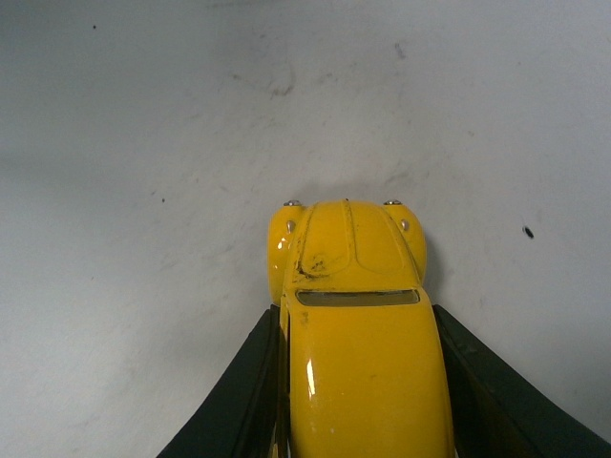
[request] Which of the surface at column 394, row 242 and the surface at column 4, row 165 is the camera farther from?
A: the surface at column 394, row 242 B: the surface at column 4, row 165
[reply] B
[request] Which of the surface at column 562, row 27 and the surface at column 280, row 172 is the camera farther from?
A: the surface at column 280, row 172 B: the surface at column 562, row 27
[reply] B
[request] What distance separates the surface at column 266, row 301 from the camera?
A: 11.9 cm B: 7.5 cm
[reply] A
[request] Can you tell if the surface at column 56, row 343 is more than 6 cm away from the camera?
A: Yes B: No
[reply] A
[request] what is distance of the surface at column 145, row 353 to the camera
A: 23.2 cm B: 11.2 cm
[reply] B
